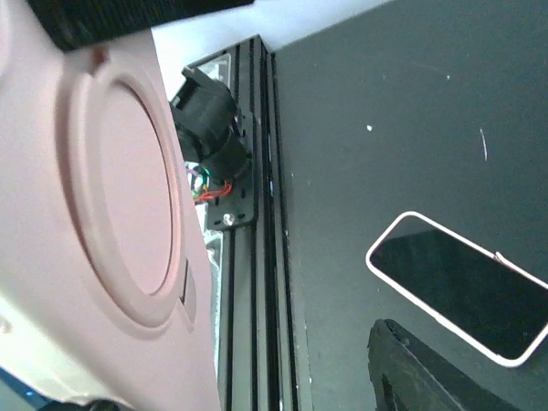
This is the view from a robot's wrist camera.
Is the phone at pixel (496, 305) inside 40 centimeters of the manipulator's finger tips? Yep.
